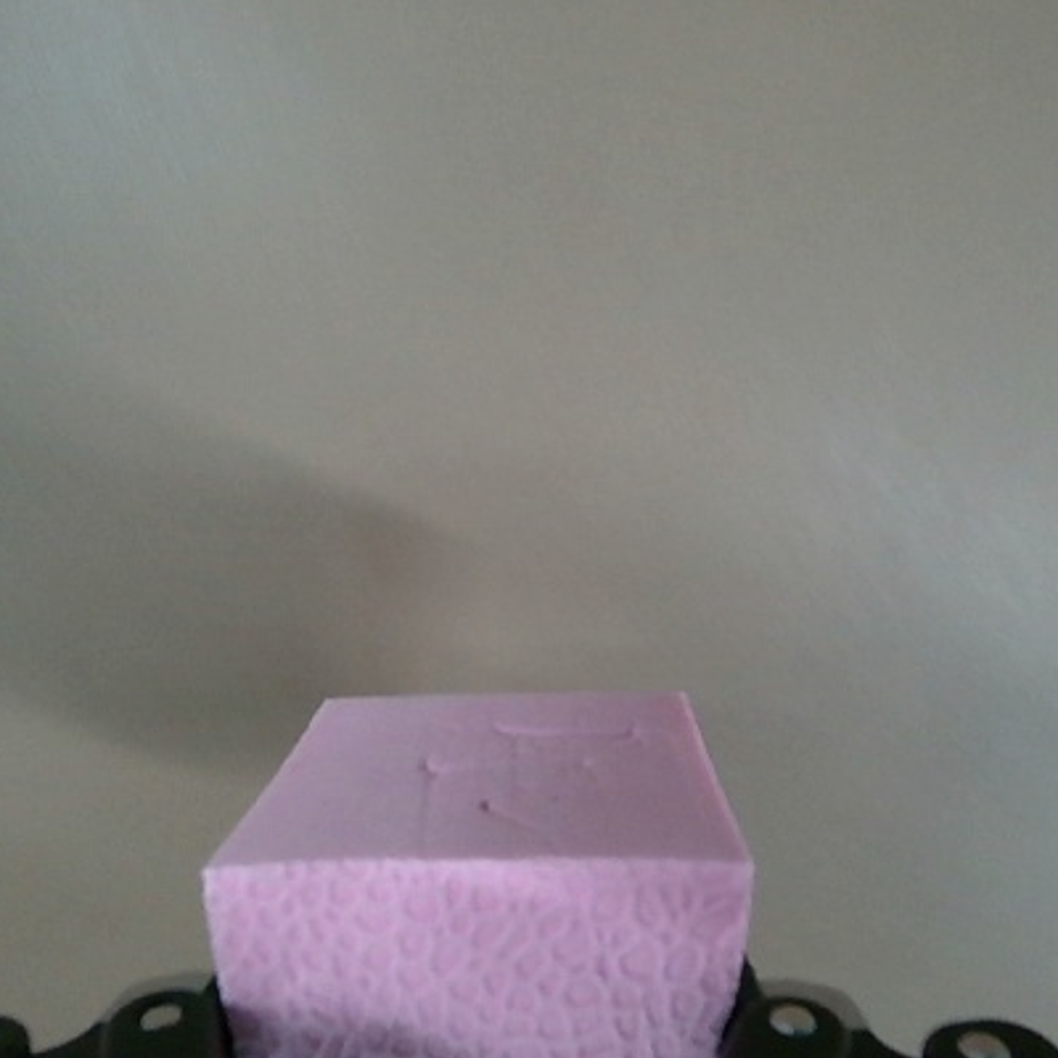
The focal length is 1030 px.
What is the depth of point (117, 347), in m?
0.231
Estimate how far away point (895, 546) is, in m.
0.258
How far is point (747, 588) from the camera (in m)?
0.257
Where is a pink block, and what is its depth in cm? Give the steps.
Position in the image: (477, 900)
Edge pixels: (215, 945), (741, 945)
Apparent size = 741 - 215 = 526 px
True size: about 6.1 cm
Distance from the camera = focal length * true size / apparent size = 1030 * 6.1 / 526 = 11.9 cm
